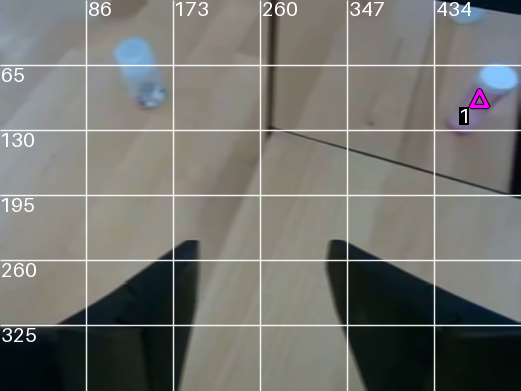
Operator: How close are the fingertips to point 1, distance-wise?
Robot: From the fingertips, the distance to point 1 comes to 0.287 m.
